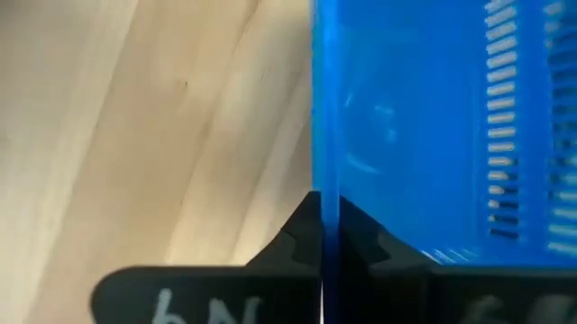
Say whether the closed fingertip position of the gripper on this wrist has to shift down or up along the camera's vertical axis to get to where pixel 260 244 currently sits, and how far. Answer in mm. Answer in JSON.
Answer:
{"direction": "down", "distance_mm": 24}

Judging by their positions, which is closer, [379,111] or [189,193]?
[189,193]

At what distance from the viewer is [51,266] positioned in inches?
4.97

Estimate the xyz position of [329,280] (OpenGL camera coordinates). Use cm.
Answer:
(1.2, -3.2, -8.0)

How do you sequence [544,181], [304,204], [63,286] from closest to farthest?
[304,204], [63,286], [544,181]

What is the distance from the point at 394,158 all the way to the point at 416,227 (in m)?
0.043

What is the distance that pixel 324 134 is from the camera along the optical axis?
89 millimetres

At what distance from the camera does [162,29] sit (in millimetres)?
133

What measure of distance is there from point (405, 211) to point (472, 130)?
65 millimetres

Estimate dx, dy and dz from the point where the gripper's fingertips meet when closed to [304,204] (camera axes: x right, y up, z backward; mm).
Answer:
(-4, 5, 14)

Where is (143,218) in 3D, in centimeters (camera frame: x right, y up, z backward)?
(-6.6, -2.6, -13.6)

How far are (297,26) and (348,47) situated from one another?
1.16 inches

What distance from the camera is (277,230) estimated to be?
0.153m

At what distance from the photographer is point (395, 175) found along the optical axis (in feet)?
0.547

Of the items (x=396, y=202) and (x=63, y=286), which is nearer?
(x=63, y=286)

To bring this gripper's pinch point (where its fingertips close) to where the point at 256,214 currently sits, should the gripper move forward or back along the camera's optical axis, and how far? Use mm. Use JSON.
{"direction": "forward", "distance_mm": 41}

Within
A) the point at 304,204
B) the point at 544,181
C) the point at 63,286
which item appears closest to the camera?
the point at 304,204

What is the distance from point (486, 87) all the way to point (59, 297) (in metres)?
0.249

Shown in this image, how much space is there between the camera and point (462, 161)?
17.5 cm

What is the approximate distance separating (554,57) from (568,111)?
1.15 inches

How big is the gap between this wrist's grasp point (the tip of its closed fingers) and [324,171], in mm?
26

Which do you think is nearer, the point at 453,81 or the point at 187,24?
the point at 187,24

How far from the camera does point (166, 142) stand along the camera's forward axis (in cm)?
13.6

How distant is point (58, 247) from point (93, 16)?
102mm

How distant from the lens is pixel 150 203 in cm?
13.6

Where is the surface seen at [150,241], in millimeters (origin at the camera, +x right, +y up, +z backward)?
(-64, -37, -137)

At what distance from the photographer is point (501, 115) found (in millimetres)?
169
